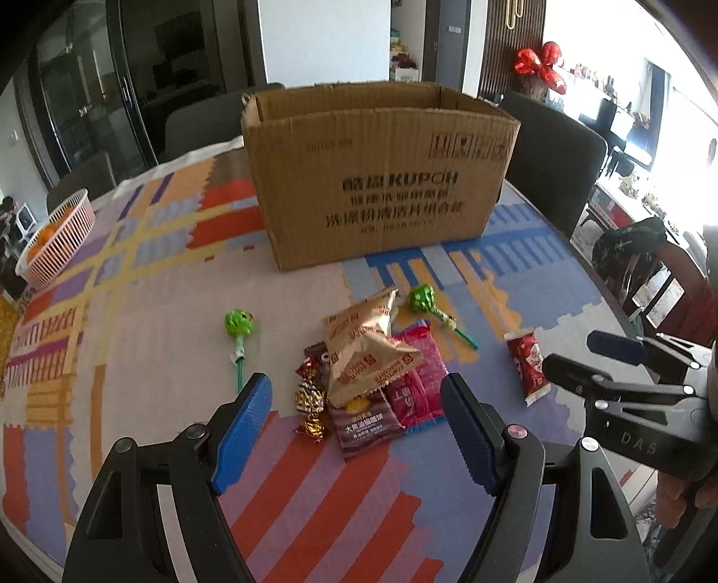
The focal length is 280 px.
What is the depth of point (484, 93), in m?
1.732
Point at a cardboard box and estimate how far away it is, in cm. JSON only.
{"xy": [360, 168], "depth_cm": 19.2}
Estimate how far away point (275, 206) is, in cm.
20.2
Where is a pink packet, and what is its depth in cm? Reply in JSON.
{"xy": [404, 393], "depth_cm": 18.6}
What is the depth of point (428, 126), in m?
0.169
